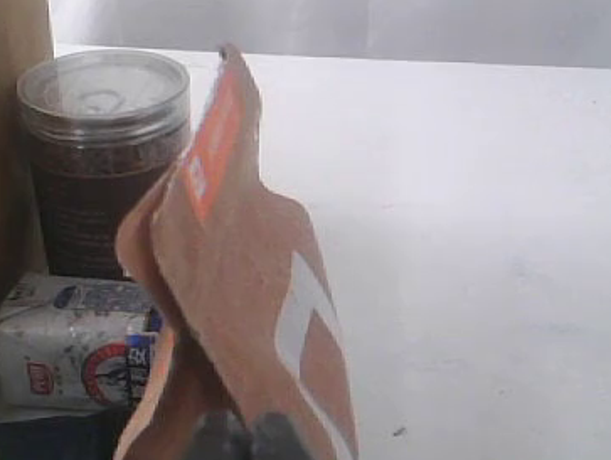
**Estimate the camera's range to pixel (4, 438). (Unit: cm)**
30.9 centimetres

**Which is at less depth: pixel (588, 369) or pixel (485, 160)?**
pixel (588, 369)

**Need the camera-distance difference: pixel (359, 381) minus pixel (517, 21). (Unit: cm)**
-40.0 centimetres

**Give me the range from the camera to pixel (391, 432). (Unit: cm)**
36.6 centimetres

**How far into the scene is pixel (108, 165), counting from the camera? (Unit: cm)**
34.5 centimetres

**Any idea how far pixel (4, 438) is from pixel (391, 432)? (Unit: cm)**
16.4 centimetres

